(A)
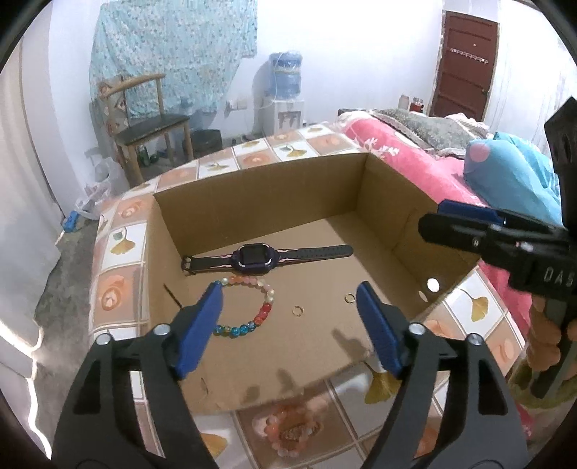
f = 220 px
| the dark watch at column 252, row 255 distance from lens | 277 mm |
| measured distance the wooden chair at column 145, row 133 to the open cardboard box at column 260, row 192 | 1016 mm |
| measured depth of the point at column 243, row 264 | 265 mm |
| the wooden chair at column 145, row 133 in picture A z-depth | 865 mm |
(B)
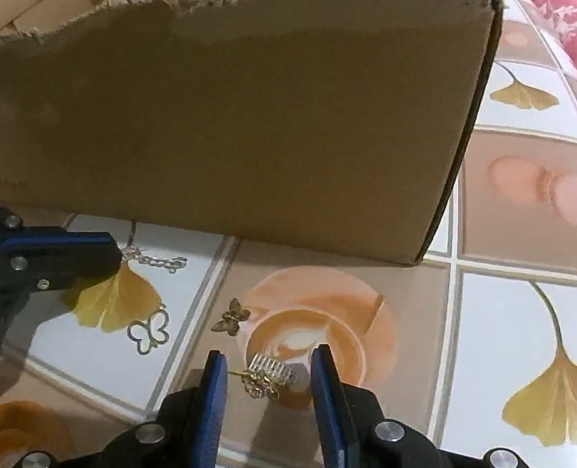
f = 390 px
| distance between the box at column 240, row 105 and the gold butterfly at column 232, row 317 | 81 mm |
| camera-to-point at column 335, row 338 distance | 139 mm |
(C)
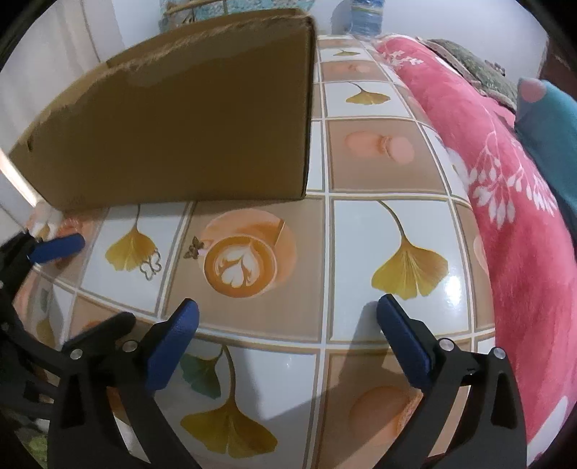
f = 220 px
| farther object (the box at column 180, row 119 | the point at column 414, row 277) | the point at column 414, row 277 |
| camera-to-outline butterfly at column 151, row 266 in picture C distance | 129 mm |
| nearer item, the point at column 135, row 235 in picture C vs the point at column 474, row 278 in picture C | the point at column 474, row 278 in picture C |
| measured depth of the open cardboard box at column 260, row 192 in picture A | 271 mm |
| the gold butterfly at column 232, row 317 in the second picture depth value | 146 mm |
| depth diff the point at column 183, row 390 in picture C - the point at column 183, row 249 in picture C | -43 mm |
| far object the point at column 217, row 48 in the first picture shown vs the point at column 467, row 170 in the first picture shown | the point at column 217, row 48 in the first picture shown |
